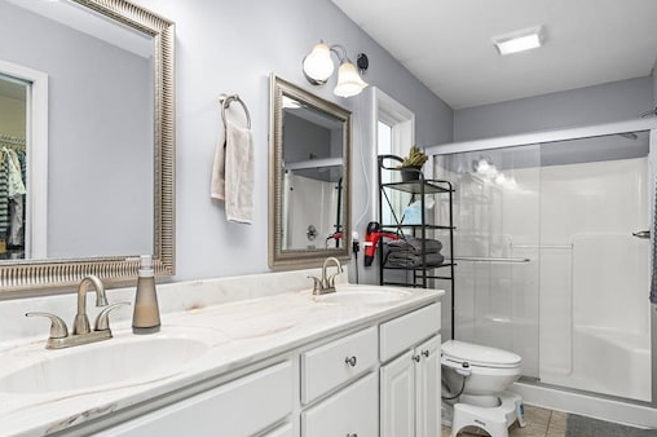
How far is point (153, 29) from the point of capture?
1.33 m

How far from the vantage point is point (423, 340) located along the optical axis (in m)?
1.81

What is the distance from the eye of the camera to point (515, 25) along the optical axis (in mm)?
2518

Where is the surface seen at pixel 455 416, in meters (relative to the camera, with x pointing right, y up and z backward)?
(0.71, -1.11, -2.36)

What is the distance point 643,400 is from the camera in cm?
265

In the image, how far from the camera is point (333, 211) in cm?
222

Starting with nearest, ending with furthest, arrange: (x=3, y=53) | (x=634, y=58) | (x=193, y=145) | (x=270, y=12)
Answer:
(x=3, y=53)
(x=193, y=145)
(x=270, y=12)
(x=634, y=58)

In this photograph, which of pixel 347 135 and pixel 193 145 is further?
pixel 347 135

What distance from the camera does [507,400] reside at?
2498 millimetres

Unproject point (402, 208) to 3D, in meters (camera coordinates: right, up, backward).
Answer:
(0.50, 0.06, -2.91)

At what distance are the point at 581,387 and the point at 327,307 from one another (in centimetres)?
240

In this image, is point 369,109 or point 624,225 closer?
point 369,109

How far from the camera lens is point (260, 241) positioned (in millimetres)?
1746

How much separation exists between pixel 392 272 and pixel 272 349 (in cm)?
188

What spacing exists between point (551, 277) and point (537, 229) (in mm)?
427

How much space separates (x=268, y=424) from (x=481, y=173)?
2.70 m

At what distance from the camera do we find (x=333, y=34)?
7.39ft

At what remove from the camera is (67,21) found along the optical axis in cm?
114

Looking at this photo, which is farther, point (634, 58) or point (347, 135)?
point (634, 58)

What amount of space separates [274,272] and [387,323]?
1.82 ft

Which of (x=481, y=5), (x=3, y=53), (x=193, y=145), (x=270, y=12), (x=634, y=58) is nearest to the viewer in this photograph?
(x=3, y=53)

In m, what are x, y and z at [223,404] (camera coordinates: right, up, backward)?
(-0.21, -0.37, -0.84)

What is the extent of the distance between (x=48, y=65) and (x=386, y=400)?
1448mm
